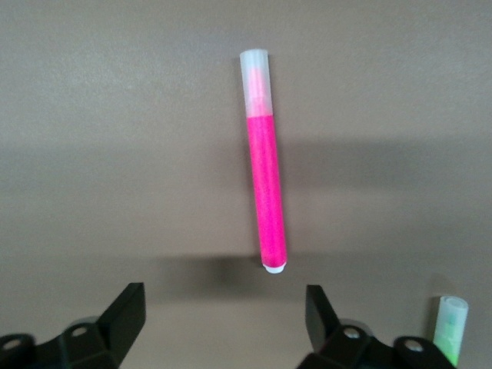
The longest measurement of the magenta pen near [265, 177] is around 0.13 m.
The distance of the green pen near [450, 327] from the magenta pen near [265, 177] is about 0.16 m.
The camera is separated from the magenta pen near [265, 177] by 0.17 m.
